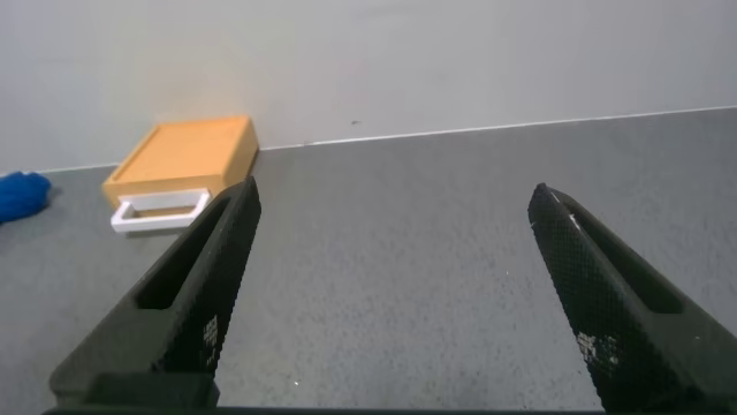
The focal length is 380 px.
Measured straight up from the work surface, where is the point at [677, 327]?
Around 0.311 m
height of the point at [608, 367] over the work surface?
Around 0.294 m
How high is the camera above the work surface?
Around 0.379 m
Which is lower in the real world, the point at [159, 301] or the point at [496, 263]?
The point at [496, 263]
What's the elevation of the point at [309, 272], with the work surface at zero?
Around 0.000 m
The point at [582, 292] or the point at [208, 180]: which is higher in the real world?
The point at [582, 292]
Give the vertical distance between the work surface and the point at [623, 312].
Around 0.308 m
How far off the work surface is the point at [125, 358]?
Around 0.324 m
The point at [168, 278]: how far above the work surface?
Around 0.320 m
